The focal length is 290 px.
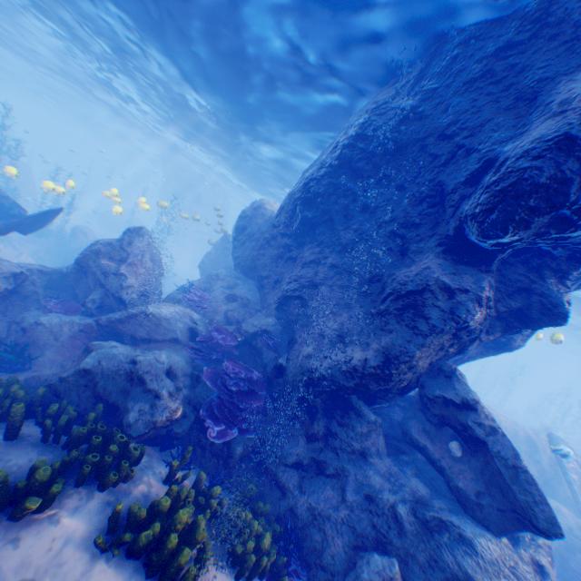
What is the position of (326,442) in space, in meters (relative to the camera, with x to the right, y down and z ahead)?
(0.86, 3.66, 6.99)

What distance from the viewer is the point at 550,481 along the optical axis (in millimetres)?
15102

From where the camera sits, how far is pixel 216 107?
671 inches

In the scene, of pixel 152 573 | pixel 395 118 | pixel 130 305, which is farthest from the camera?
pixel 130 305

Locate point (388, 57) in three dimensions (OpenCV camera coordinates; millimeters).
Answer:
(2832, -6694, 8352)

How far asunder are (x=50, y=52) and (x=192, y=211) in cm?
2114

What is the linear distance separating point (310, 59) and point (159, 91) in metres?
13.5

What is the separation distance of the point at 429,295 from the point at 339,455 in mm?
4249

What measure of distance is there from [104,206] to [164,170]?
47884mm

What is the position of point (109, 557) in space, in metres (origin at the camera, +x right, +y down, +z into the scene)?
(-2.44, 3.60, 3.91)

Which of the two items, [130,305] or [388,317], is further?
[130,305]

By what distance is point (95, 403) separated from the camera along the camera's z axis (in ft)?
18.8

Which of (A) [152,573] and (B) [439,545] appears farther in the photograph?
(B) [439,545]

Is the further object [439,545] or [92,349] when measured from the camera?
[92,349]

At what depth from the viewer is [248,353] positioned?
31.6 ft

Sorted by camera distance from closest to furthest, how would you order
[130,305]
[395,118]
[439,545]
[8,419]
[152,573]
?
[152,573], [8,419], [439,545], [395,118], [130,305]

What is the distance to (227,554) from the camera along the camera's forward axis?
4.89 meters

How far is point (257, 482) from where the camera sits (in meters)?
7.05

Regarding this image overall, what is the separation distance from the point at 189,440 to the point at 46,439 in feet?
9.59

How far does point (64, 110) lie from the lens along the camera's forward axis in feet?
134

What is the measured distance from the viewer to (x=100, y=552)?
3.91 meters

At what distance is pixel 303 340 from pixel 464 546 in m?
5.10

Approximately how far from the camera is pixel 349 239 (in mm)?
8812
